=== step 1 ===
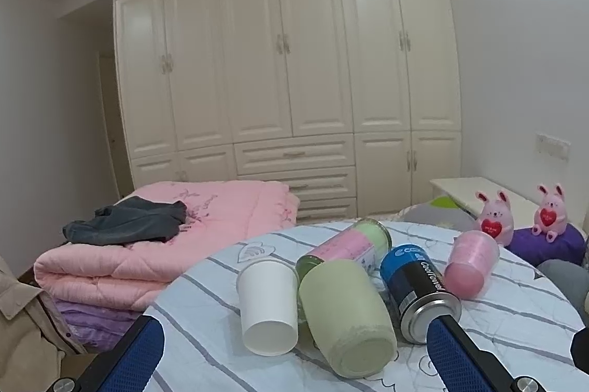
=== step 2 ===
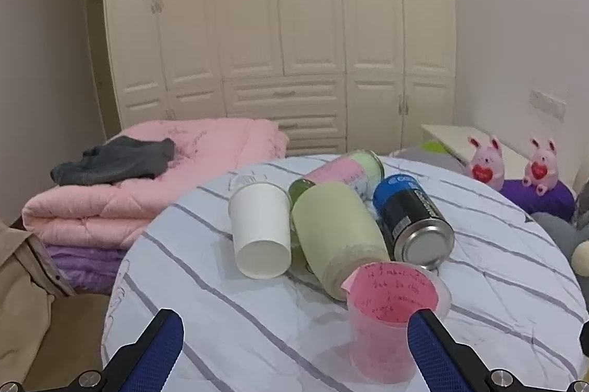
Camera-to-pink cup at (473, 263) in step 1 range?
Its depth is about 33.2 cm.
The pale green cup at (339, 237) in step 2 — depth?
The camera is 26.7 cm from the pale green cup at (339, 237) in step 2.
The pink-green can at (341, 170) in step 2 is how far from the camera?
38.5 cm.
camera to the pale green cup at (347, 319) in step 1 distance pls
It's about 25.6 cm away.
